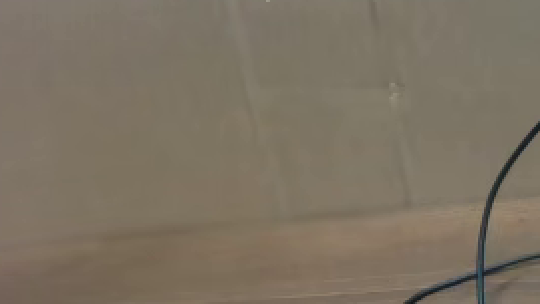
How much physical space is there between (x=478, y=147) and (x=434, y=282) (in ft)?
0.541

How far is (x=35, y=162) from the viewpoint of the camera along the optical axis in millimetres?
813

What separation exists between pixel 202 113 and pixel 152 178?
0.104m

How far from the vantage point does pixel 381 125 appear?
630 millimetres

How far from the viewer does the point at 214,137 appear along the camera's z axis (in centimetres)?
70.7

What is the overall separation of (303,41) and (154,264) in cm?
27.0

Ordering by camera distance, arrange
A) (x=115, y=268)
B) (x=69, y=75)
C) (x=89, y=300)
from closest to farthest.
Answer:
(x=89, y=300), (x=115, y=268), (x=69, y=75)

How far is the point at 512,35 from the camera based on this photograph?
55.6 centimetres

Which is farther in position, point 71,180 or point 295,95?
point 71,180

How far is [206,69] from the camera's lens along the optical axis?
68.6 centimetres

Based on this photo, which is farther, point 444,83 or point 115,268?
point 115,268

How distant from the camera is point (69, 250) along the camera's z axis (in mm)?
800

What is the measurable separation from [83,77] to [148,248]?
0.193m

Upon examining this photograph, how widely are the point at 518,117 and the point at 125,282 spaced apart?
1.340 ft

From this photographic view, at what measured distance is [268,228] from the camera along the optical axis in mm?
692

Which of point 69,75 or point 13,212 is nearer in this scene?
point 69,75

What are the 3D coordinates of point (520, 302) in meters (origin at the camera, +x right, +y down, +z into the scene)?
(0.176, 0.105, 0.432)

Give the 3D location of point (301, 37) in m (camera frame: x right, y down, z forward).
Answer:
(0.032, -0.106, 0.635)

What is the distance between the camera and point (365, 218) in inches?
25.62

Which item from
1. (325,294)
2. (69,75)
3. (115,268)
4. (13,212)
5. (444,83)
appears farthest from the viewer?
(13,212)

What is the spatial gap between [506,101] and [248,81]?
0.826 feet

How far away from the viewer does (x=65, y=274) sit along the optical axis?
72.6cm

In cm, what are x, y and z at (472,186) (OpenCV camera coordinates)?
(19.5, 3.2, 61.1)
